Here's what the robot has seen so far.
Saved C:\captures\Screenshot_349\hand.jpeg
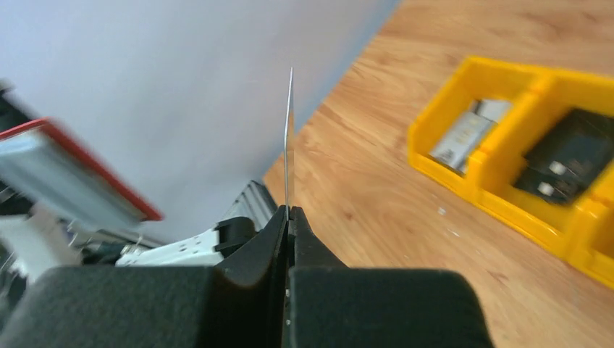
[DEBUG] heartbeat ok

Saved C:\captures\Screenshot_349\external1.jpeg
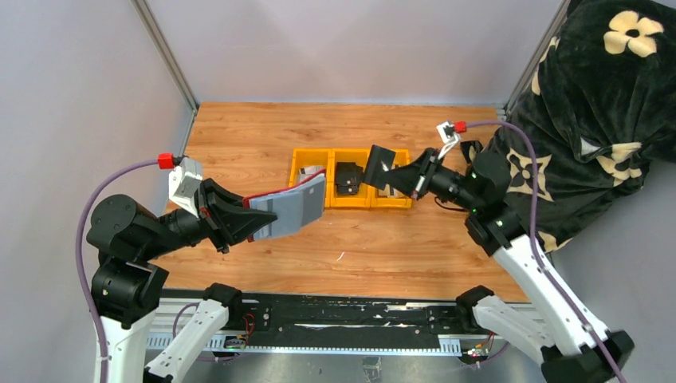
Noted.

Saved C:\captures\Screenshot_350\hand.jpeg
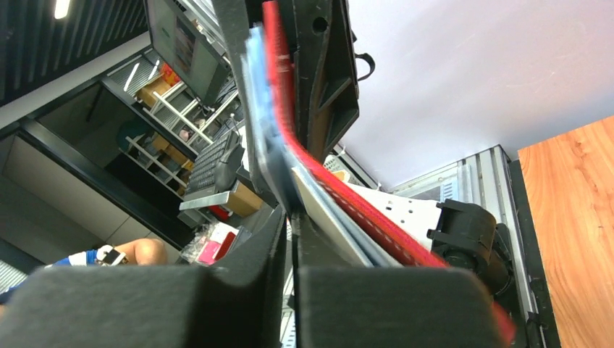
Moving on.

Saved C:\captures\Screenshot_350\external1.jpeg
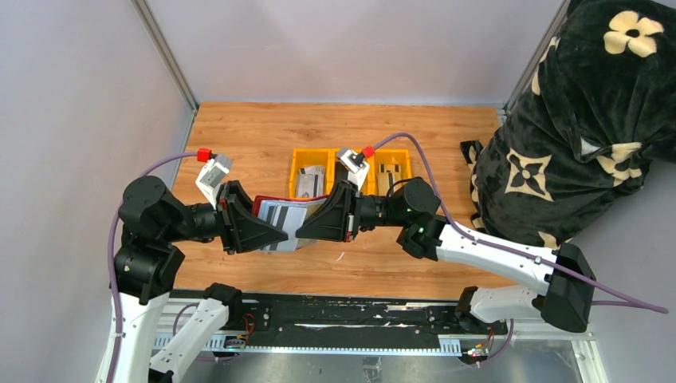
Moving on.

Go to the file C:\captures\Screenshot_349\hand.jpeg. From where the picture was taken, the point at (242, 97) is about 31.0 inches away.
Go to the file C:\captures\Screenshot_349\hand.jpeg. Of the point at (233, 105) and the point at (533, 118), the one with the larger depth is the point at (233, 105).
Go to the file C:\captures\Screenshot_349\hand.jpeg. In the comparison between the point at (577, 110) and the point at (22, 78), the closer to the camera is the point at (577, 110).
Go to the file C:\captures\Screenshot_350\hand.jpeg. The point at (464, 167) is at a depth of 26.4 inches.
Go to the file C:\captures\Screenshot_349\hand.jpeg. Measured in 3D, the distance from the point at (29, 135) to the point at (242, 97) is 24.3 inches.
